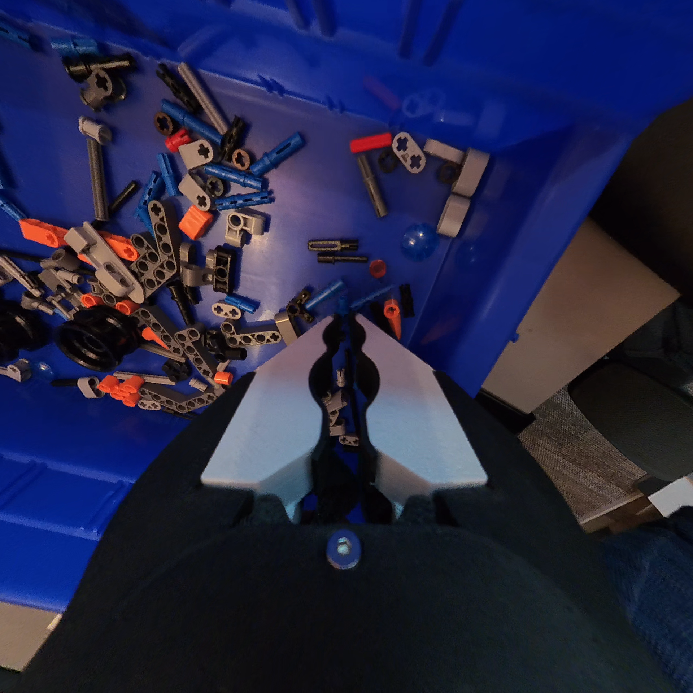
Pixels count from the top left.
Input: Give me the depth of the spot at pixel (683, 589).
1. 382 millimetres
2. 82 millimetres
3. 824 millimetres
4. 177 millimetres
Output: 4
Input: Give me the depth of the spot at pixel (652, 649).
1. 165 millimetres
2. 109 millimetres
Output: 1
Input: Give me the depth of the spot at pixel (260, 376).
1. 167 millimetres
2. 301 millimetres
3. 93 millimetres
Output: 3
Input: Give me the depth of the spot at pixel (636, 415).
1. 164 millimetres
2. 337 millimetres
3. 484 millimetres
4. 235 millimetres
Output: 2
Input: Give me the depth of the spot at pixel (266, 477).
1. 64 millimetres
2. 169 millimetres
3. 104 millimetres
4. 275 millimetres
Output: 1
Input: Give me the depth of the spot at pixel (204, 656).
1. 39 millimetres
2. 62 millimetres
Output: 1
